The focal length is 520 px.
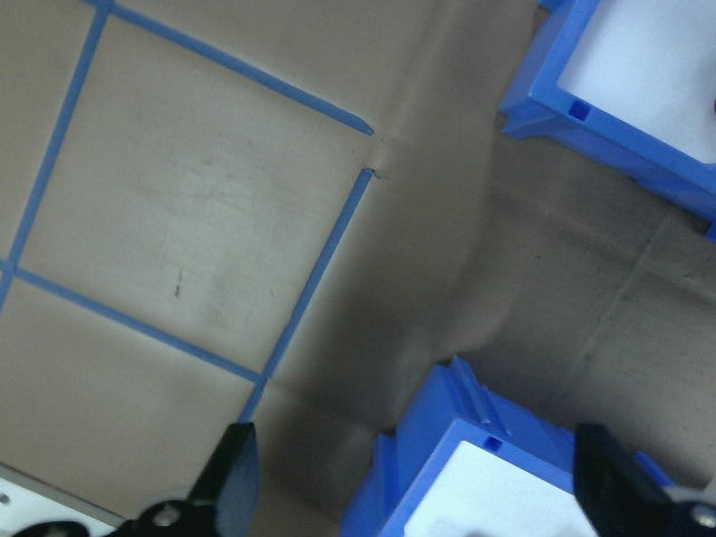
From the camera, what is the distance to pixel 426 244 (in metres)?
0.430

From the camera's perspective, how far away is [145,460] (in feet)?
1.556

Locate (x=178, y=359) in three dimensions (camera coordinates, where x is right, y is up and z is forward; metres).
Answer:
(-0.162, -0.080, 0.455)

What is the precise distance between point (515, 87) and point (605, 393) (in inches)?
10.62

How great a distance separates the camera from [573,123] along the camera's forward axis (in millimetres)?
282

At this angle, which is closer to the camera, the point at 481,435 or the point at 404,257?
the point at 481,435

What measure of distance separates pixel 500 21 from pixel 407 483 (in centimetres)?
34.6

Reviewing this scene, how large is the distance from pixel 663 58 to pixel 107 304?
481mm

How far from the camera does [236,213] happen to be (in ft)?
1.407

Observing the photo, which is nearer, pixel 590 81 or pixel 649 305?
pixel 590 81

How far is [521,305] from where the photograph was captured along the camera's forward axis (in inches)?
17.22

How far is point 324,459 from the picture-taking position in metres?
0.470

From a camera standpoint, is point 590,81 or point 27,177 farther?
point 27,177

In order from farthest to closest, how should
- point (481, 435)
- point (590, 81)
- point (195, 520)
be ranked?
1. point (590, 81)
2. point (481, 435)
3. point (195, 520)

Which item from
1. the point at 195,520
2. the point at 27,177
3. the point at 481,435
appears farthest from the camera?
the point at 27,177

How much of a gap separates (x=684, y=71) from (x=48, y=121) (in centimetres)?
49.1

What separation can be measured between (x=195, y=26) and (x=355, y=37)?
0.125 metres

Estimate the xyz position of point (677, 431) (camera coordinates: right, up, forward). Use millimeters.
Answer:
(277, -143, 455)

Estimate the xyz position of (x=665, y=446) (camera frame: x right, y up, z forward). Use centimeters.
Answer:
(26.8, -15.8, 45.8)

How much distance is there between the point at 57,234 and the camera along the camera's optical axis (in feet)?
1.432

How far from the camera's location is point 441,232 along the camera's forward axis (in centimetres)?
42.8

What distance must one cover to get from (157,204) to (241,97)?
11.2 cm

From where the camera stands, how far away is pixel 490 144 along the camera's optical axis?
1.357ft
